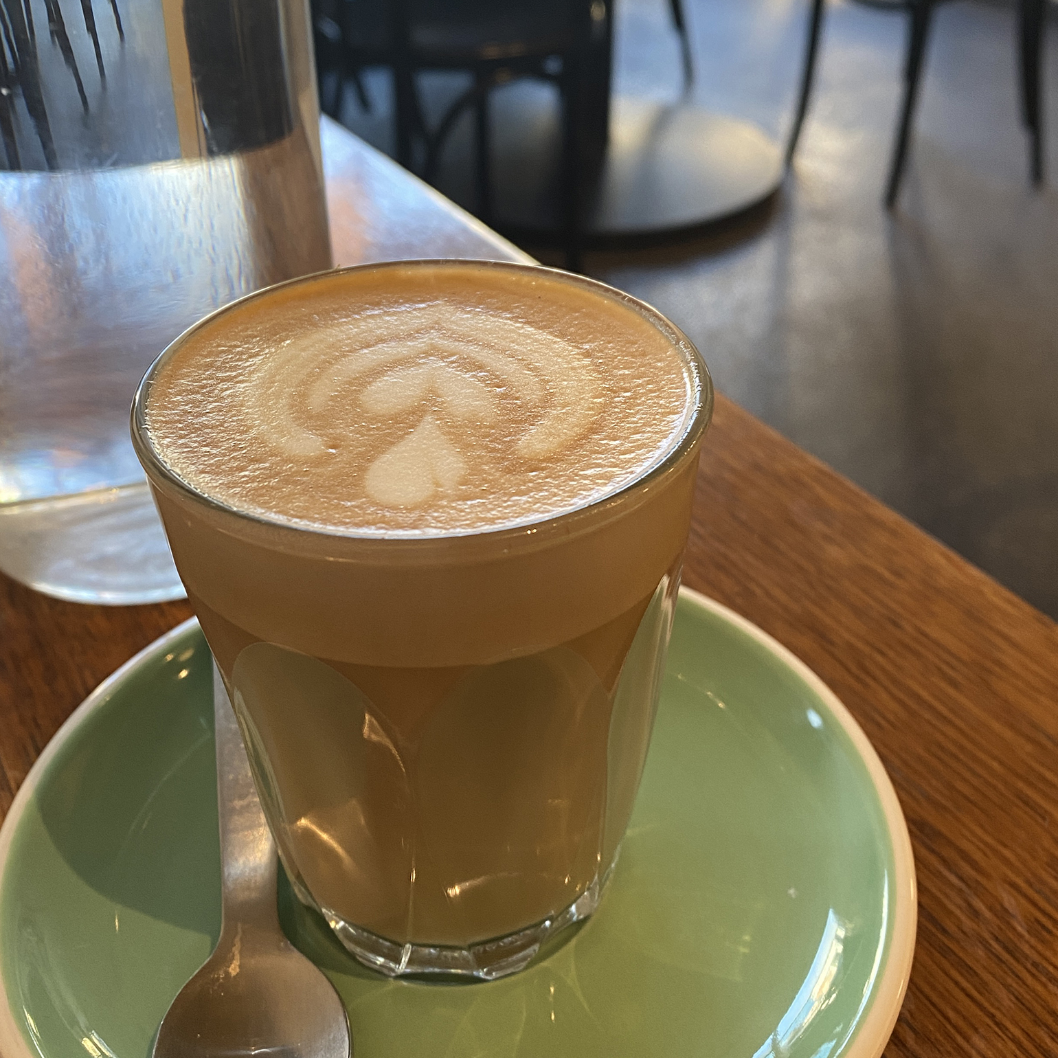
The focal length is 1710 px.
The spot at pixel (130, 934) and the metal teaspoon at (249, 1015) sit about 1.0 in from each other.
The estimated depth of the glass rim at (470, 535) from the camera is 8.4 in.
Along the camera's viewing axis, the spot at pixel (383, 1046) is 9.3 in out.
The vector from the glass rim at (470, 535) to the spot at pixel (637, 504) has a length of 1.0 in.
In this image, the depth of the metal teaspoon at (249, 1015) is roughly 9.3 in.
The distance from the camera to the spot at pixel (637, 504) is 8.9 in.
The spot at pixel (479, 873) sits 10.2 in from the camera.
